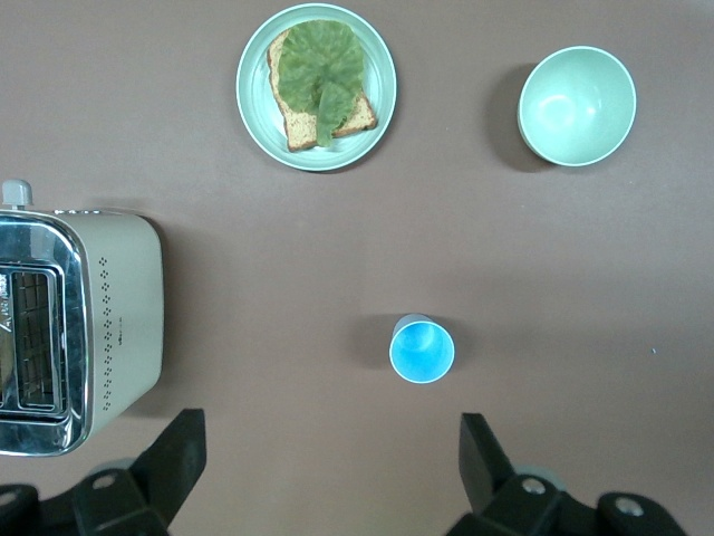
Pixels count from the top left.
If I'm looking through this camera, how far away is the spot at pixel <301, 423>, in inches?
24.4

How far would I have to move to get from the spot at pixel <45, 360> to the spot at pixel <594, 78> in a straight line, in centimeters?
69.8

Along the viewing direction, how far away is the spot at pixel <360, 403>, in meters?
0.613

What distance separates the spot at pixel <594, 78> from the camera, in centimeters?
52.4

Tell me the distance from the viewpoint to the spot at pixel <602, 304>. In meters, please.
0.586

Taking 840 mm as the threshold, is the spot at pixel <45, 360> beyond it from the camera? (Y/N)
N.

